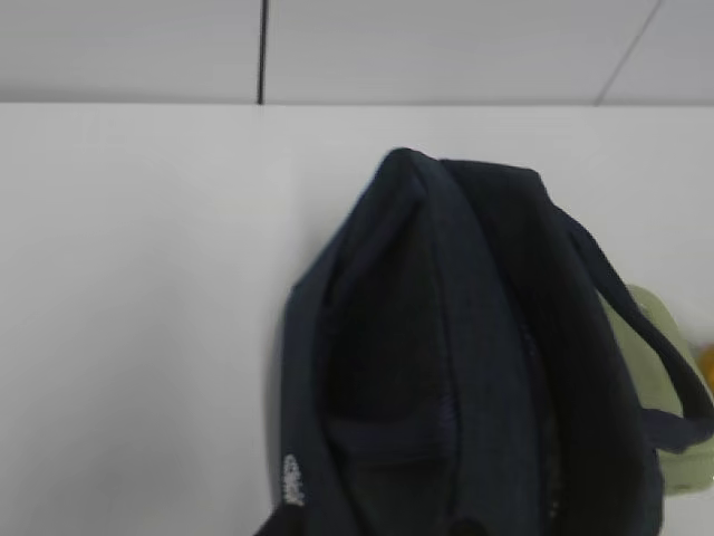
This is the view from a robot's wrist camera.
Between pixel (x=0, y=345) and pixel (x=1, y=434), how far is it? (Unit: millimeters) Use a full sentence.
A straight line from pixel (x=1, y=434) to pixel (x=0, y=345) would be 53 millimeters long.

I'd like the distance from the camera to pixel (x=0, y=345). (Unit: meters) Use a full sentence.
In camera coordinates, pixel (x=0, y=345) has a depth of 0.324 meters.

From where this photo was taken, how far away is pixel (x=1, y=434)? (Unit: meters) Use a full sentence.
The z-distance from the camera to pixel (x=1, y=434) is 0.300 meters.

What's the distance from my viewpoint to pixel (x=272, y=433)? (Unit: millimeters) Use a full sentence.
Pixel (x=272, y=433) lies at roughly 318 millimeters from the camera.

